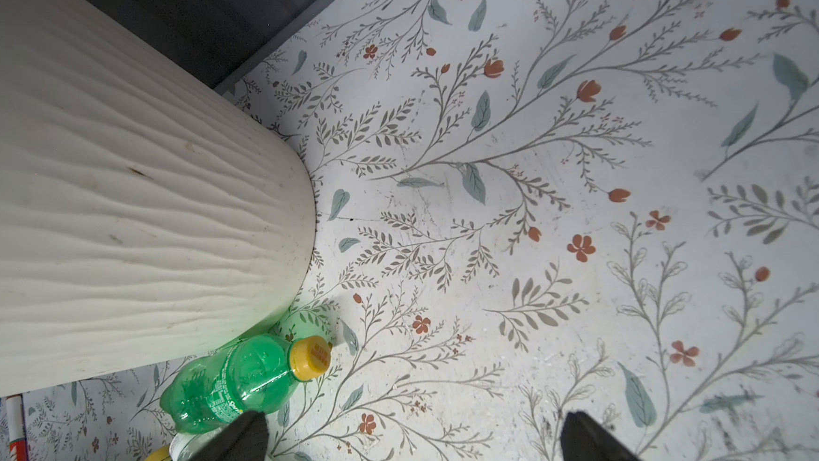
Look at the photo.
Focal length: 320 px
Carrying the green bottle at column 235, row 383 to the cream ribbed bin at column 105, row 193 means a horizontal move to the left in the frame.
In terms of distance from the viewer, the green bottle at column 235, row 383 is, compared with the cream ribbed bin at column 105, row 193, farther.
